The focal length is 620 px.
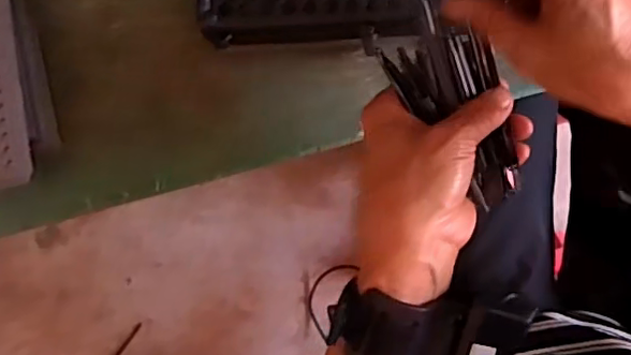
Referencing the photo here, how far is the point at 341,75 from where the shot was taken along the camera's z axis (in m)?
0.444

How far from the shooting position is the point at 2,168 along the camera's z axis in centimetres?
43.8

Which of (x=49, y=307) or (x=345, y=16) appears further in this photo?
(x=49, y=307)

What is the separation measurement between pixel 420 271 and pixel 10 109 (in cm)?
28.0

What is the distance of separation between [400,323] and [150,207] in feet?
2.542

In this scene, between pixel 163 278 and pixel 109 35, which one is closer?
pixel 109 35

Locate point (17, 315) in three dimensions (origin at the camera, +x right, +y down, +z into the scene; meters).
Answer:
(-0.406, 0.188, 1.074)

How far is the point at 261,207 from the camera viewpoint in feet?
3.425

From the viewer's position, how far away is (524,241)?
0.470 metres

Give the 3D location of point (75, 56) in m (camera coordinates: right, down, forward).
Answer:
(-0.155, -0.086, 0.469)

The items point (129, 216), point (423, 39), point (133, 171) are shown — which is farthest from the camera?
point (129, 216)

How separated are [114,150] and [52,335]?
702 millimetres

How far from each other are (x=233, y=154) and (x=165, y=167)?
4.4 cm

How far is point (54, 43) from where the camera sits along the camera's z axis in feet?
1.543

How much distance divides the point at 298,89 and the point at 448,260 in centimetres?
18.3

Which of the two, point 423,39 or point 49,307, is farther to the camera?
point 49,307

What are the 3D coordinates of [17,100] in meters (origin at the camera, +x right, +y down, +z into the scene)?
(-0.175, -0.052, 0.438)

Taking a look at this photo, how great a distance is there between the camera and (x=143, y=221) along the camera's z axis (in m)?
1.037

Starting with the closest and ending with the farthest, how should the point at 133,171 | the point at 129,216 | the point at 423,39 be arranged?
the point at 423,39
the point at 133,171
the point at 129,216

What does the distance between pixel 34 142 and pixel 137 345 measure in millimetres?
686

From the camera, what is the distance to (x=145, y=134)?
0.458 m

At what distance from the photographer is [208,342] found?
3.511 ft

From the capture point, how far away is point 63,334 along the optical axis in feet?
3.535
